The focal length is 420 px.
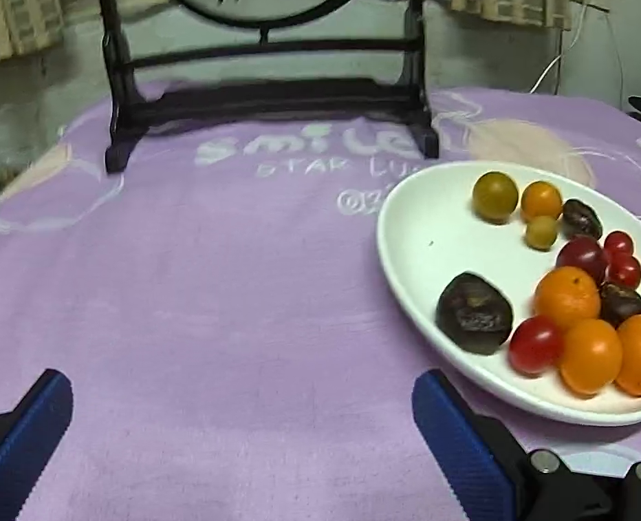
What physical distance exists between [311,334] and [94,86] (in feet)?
3.482

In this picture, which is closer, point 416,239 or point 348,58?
point 416,239

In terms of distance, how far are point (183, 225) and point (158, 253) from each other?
0.121ft

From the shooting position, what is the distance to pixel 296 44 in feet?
1.353

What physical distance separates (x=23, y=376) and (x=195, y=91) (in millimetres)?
361

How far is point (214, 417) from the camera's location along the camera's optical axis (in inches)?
7.51

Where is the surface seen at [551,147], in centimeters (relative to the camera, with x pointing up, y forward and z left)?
(12.4, 42.3, -27.1)

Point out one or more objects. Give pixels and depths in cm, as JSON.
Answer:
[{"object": "white bowl", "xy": [420, 241], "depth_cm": 29.0}, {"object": "purple cloth", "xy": [214, 296], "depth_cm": 25.6}]

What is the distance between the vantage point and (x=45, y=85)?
0.918 metres

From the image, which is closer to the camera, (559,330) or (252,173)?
(559,330)

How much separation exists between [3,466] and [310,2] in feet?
1.426

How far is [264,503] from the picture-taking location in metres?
0.159

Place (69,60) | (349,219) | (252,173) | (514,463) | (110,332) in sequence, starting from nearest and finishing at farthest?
(514,463) < (110,332) < (349,219) < (252,173) < (69,60)

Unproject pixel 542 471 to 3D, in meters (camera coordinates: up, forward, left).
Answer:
(-0.042, 0.070, -0.048)

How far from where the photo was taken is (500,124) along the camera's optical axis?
1.529 ft

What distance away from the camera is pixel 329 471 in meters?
0.172

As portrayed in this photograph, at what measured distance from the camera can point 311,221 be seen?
1.052 ft

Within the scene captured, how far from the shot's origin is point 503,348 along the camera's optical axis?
0.720 ft
